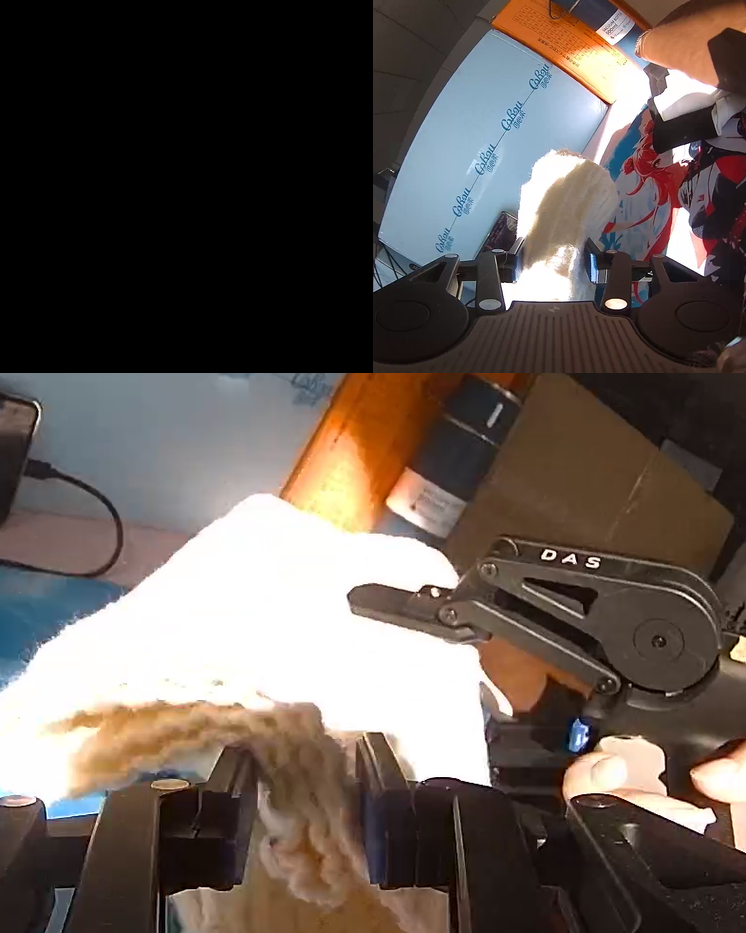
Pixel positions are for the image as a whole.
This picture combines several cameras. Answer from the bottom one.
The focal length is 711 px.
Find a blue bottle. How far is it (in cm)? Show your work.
Pixel: (451, 460)
Opposite edges: (416, 447), (481, 483)
Size in the image = √((481 - 416)² + (483 - 447)²) = 74 px
Real size ≈ 6.5 cm
Depth = focal length · real size / size in the image = 711 · 6.5 / 74 = 62.5 cm
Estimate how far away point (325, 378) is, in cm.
53.8
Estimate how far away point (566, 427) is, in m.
0.68
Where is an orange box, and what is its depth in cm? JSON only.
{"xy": [433, 380], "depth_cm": 60.7}
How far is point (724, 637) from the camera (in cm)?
20.1
